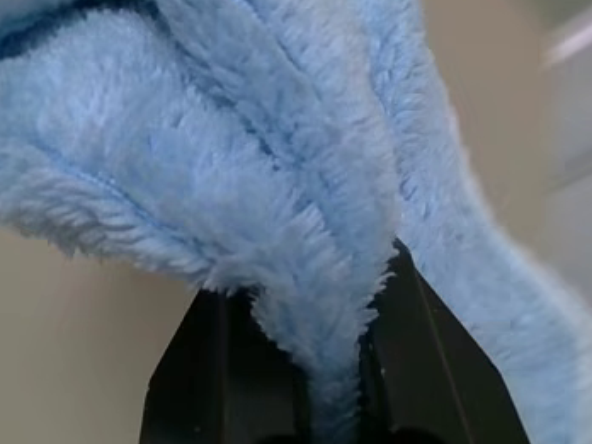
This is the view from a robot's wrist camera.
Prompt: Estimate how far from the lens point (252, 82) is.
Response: 6.5 cm.

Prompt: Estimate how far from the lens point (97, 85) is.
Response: 6.5 cm.

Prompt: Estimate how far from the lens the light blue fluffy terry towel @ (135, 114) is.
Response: 6.5 cm.

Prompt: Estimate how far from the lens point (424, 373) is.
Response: 6.5 cm.

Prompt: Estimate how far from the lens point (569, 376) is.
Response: 10.7 cm.

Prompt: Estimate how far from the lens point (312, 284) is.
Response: 6.4 cm.

